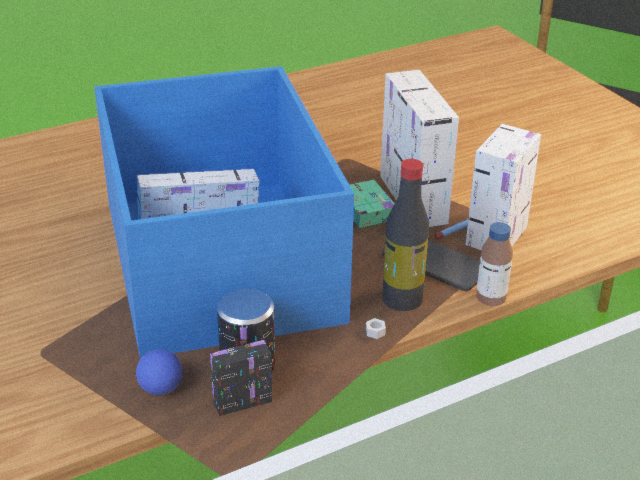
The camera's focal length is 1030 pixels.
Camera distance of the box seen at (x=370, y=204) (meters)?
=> 1.69 m
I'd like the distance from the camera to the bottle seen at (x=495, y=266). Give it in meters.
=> 1.48 m
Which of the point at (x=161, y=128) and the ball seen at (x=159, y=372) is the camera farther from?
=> the point at (x=161, y=128)
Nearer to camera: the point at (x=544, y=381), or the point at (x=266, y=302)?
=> the point at (x=544, y=381)
